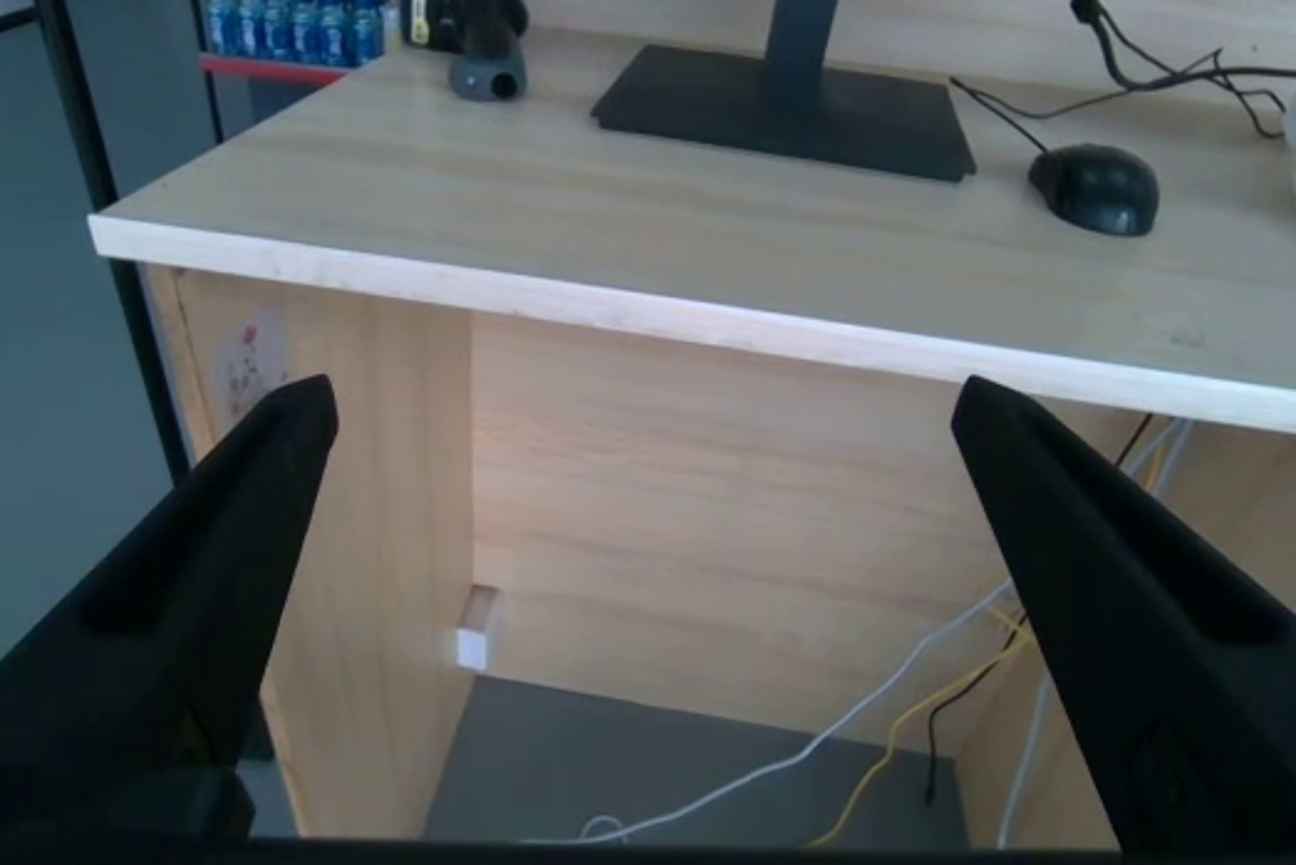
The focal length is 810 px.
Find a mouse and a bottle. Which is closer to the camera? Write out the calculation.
Mouse: pixel (1096, 184), depth ~ 41.3 cm
Bottle: pixel (303, 33), depth ~ 133.7 cm
Comparison: 41.3 < 133.7
Closer: mouse
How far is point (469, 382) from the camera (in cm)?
88.9
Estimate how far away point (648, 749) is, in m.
1.150
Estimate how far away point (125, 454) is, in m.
1.554
